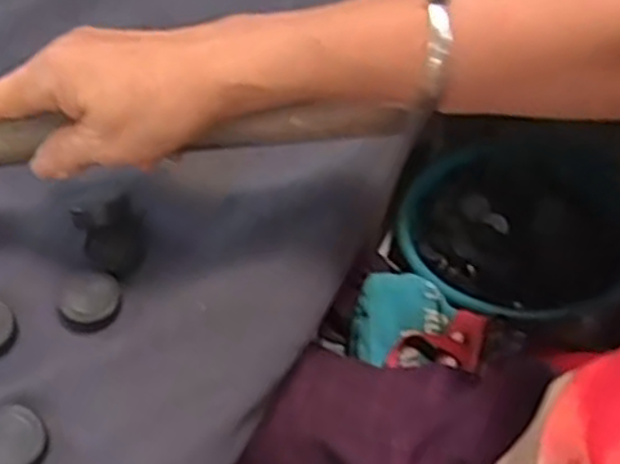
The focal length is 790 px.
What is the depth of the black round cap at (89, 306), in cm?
42.6
